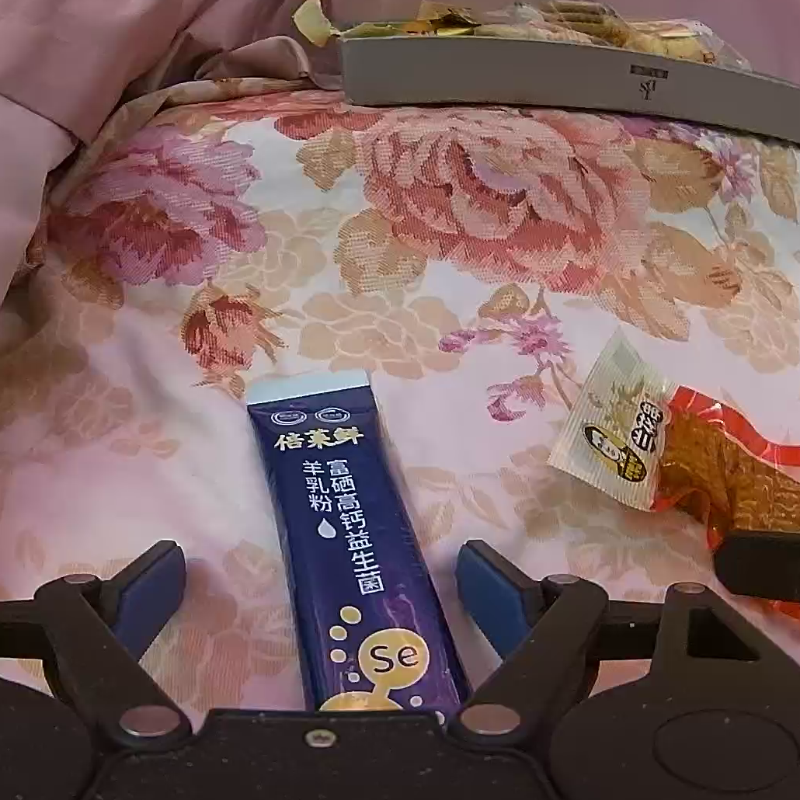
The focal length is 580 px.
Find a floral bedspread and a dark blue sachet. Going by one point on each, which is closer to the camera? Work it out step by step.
Floral bedspread: pixel (470, 252), depth: about 25.2 cm
Dark blue sachet: pixel (351, 537), depth: about 14.9 cm
Compare the depths: 14.9 < 25.2
Closer to the camera: dark blue sachet
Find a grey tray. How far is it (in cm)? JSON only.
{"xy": [585, 85], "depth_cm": 24.3}
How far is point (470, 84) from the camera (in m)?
0.252
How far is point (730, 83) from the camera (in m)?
0.223
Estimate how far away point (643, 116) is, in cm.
25.2
